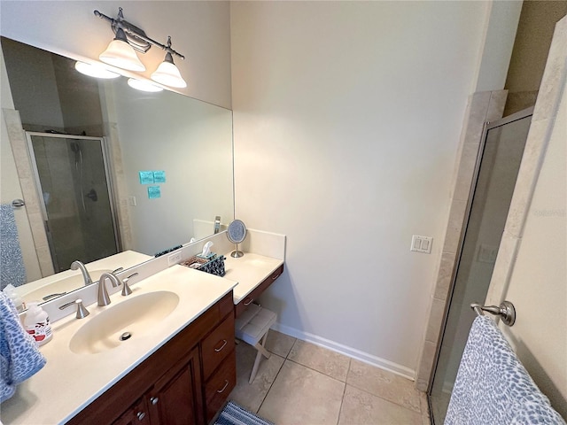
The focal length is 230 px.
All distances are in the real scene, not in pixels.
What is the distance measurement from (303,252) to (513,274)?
128 cm

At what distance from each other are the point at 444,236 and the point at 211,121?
71.1 inches

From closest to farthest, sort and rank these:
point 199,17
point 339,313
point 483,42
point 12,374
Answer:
point 12,374, point 483,42, point 199,17, point 339,313

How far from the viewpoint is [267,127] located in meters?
1.76

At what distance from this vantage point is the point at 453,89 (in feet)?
4.14

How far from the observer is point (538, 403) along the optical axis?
457mm

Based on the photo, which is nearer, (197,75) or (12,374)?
(12,374)

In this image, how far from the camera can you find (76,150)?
42.6 inches

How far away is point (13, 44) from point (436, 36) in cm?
191

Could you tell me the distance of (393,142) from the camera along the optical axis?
4.69ft

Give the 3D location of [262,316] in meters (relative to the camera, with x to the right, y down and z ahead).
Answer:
(-0.16, 0.81, 1.76)

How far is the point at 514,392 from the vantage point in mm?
502

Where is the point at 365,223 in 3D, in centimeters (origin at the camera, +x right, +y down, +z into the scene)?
(58, 8, 161)

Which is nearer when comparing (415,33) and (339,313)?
(415,33)

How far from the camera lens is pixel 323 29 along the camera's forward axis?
1.47m

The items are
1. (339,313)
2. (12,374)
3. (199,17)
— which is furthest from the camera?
(339,313)

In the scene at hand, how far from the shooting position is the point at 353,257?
1.69 metres

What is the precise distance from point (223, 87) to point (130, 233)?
124cm

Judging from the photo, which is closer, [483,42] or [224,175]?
[483,42]

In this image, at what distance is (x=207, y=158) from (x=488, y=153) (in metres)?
1.78

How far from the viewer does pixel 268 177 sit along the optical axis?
184 centimetres

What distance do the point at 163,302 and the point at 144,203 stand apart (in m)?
0.62

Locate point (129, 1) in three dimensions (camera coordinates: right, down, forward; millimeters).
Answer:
(-751, -1032, 1108)
